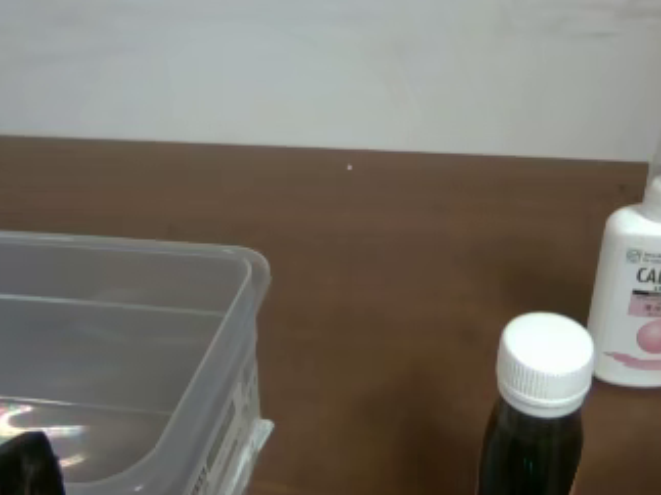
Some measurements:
Which one is more distant from the lens: point column 281, row 74 or point column 29, row 455? Answer: Point column 281, row 74.
point column 434, row 238 further than 100 cm from cam Answer: No.
What's the depth of point column 312, row 369 in this frame? Answer: About 36.9 cm.
How much distance separates the camera from point column 70, row 174? Answer: About 61.8 cm.
is point column 252, row 334 closer than 20 cm to the camera Answer: No.
What depth does the camera see point column 217, row 336 at? Answer: About 24.2 cm.
